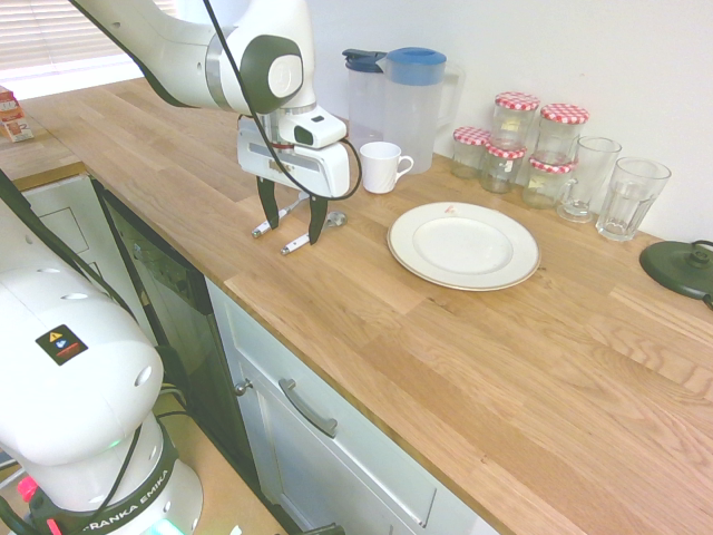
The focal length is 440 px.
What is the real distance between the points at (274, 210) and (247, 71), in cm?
29.3
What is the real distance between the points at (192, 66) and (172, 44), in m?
0.04
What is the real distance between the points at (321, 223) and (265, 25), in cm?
29.6
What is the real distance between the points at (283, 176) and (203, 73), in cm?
20.5
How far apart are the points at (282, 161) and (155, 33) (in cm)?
22.9
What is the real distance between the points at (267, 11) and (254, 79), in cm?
9.4
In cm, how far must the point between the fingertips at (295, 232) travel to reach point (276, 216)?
4.4
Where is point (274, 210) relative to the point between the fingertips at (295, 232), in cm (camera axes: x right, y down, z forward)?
-3.5, -3.7, -0.4
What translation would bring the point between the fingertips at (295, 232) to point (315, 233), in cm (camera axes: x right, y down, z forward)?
3.8, 0.5, -3.9
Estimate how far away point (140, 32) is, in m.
0.46
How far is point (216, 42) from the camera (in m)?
0.48
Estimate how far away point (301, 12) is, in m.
0.53
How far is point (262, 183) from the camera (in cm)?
71.6
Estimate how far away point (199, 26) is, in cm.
50.0
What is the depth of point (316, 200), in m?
0.66
